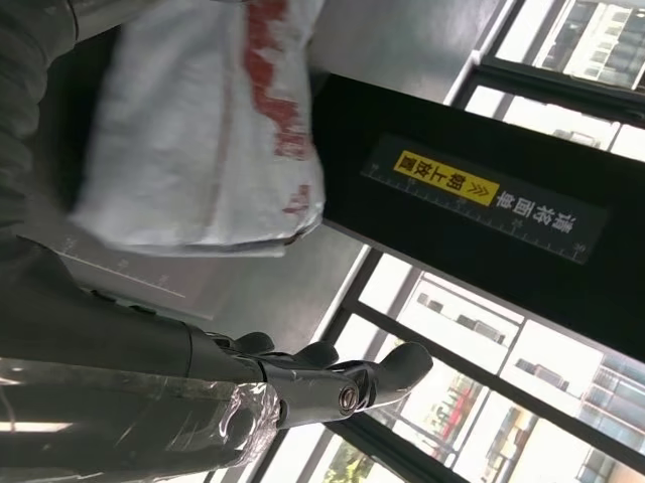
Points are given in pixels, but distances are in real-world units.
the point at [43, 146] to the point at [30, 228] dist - 58mm.
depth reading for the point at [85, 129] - 299mm.
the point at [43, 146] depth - 281mm.
